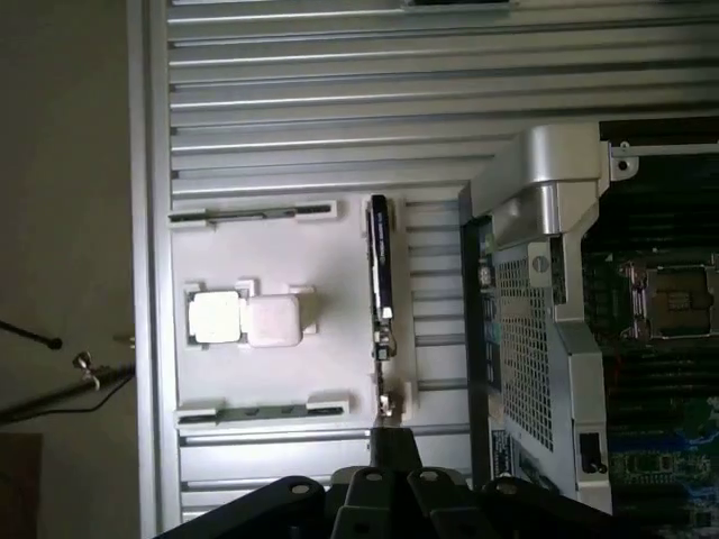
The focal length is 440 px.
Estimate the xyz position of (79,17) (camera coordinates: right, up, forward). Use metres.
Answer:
(-0.852, 0.785, 1.333)

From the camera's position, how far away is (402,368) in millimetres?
384

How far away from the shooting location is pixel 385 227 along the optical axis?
1.039ft

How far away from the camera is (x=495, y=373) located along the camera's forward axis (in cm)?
34.6

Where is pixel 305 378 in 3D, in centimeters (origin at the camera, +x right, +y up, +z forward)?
(-4.6, -9.0, 38.1)

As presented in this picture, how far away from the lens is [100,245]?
1291mm

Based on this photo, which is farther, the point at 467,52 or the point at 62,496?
the point at 62,496

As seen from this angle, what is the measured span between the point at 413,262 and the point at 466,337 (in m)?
0.079

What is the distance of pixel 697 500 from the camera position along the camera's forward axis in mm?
365

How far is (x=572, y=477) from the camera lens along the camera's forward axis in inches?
8.75

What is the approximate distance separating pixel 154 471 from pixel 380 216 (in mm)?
299

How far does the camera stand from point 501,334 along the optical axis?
1.080 feet

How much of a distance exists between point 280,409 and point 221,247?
0.149m

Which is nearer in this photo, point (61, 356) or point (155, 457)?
point (155, 457)

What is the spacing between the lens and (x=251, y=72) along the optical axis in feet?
1.322

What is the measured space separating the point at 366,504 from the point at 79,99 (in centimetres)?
159.7

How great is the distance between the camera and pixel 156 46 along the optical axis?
15.92 inches

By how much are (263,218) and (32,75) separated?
142.7cm

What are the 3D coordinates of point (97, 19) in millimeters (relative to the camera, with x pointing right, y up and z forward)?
(-795, 776, 1329)

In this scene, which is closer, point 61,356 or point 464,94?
point 464,94

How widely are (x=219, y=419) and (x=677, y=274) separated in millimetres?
405
